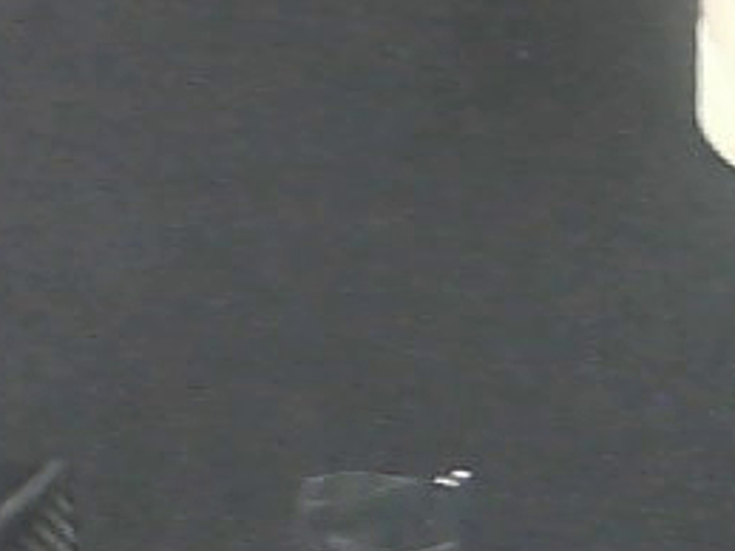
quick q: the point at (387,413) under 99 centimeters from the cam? yes
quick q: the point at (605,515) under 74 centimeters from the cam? yes
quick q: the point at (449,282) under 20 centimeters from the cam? no
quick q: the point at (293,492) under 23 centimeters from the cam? no
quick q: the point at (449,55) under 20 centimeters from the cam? no
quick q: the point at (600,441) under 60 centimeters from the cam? yes
